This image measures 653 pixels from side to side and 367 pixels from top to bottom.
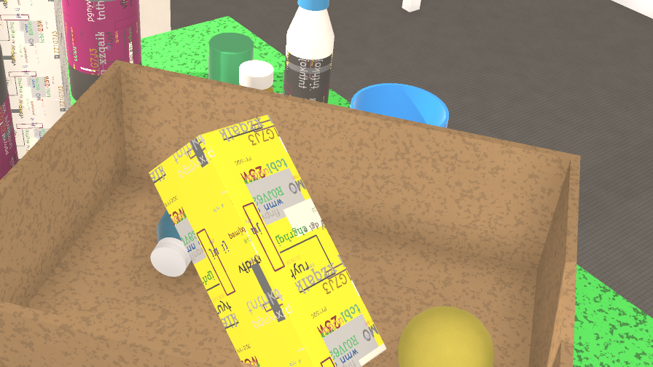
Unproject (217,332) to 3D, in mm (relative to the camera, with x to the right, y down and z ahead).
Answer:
(-84, 115, 681)

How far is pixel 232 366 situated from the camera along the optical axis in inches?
19.79

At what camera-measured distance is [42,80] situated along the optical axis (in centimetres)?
72.3

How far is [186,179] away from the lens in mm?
598

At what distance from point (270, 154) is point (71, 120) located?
0.597 feet

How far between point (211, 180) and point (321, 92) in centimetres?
32.9

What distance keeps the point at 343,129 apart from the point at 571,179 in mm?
189

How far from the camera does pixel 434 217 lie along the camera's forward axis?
2.528ft

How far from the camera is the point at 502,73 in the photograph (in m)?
2.825

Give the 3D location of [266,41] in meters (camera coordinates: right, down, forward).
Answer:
(-0.195, -0.462, 2.867)

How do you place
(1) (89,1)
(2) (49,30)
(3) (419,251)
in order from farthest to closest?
(1) (89,1)
(3) (419,251)
(2) (49,30)

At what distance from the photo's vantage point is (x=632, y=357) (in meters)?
0.703

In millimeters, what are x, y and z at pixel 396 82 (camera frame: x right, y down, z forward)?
(214, -310, 2722)

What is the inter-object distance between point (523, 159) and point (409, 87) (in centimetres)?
17.0

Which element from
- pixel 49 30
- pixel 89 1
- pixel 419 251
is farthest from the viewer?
pixel 89 1

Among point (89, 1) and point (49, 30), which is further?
point (89, 1)

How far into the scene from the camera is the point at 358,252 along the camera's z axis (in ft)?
2.527

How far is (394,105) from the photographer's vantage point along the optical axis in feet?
2.825

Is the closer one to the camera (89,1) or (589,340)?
(589,340)

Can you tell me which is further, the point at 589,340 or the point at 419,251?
the point at 419,251

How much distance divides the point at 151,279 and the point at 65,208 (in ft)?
0.295

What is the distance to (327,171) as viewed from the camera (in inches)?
30.36

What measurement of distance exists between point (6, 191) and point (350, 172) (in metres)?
0.286
